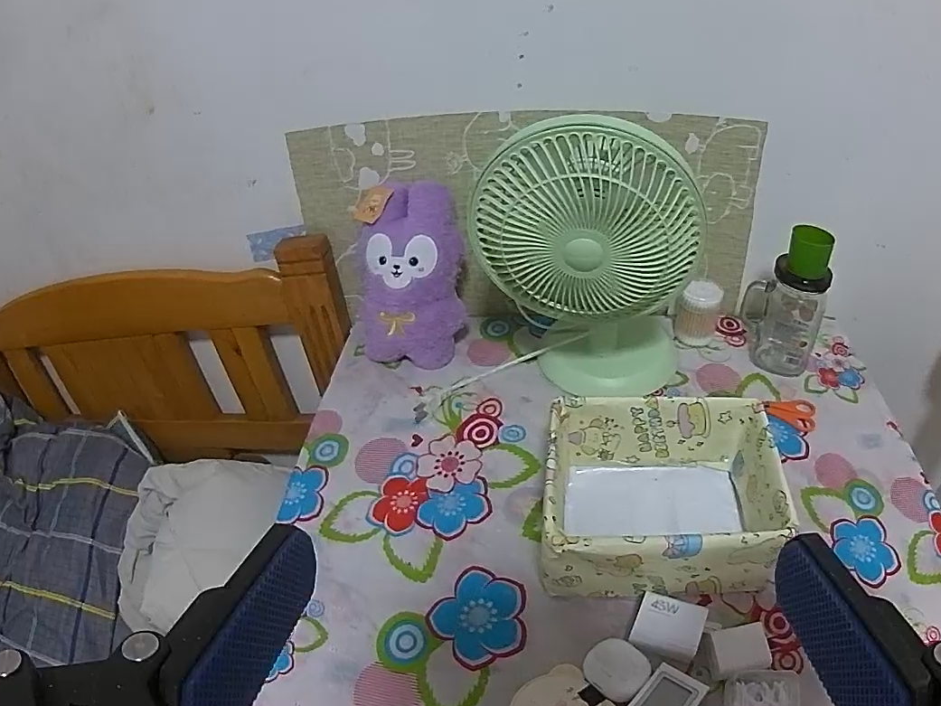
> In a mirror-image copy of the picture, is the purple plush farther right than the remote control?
yes
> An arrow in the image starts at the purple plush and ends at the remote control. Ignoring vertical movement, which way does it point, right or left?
right
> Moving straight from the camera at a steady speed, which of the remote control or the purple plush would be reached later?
the purple plush
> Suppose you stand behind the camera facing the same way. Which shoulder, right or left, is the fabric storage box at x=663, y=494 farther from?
left
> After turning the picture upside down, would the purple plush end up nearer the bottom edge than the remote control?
yes
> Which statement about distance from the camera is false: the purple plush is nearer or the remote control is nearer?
the purple plush is nearer
